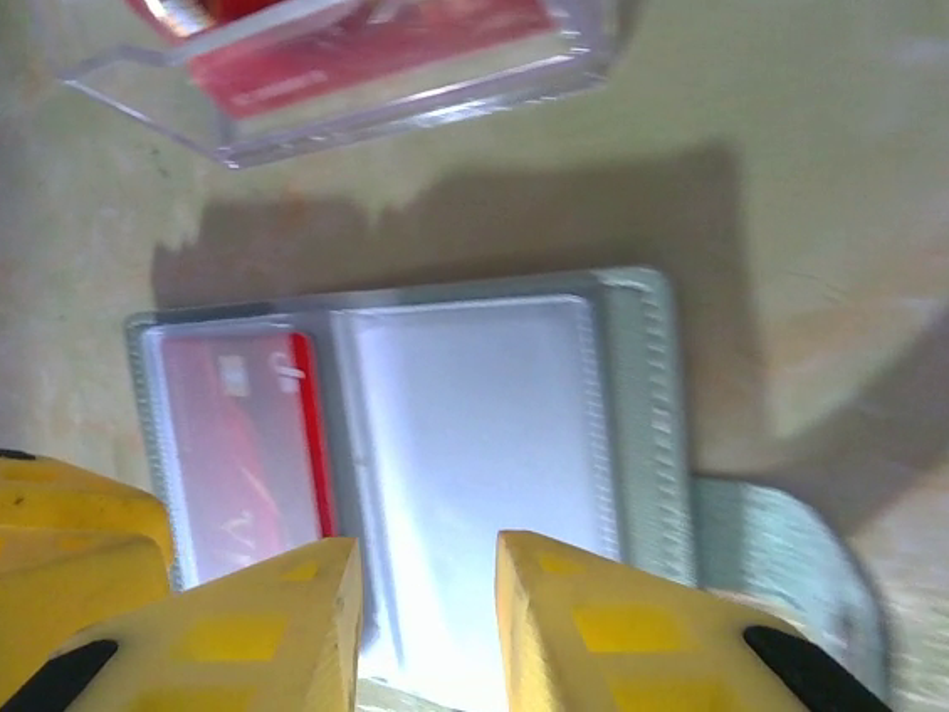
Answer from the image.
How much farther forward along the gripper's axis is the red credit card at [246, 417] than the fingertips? For the fingertips to be even with the red credit card at [246, 417], the arm must advance 7.4 centimeters.
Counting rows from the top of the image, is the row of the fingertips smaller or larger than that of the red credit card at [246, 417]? The row number is larger for the fingertips.
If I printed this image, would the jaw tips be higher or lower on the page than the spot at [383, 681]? In the image, the jaw tips appear higher than the spot at [383, 681].
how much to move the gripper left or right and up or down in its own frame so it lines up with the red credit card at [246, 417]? The alignment correction needed for the red credit card at [246, 417] in the tool frame is 4.6 centimeters left and 2.5 centimeters down.
